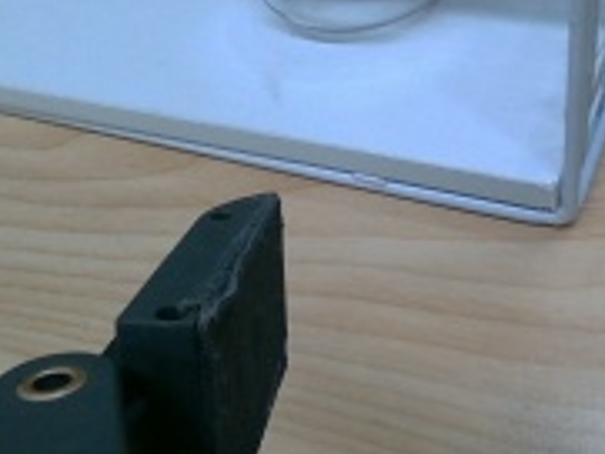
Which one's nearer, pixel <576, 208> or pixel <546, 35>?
Pixel <576, 208>

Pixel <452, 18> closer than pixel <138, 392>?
No

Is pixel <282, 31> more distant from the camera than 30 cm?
No

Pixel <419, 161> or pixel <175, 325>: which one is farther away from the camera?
Pixel <419, 161>

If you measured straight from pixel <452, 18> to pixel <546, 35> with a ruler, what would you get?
3.3 cm

